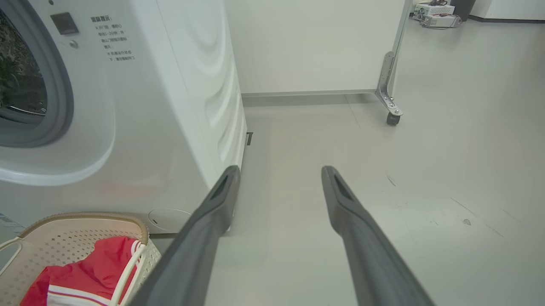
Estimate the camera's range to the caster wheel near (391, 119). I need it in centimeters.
Around 77.0cm.

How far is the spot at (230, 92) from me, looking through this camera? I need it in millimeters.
Around 589mm.

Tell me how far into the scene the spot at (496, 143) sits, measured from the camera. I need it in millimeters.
Around 679mm.

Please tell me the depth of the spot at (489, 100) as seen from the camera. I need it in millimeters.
Around 877mm.

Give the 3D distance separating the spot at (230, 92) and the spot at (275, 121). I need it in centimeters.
Around 32.6cm.

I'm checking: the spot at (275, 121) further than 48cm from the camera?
Yes.

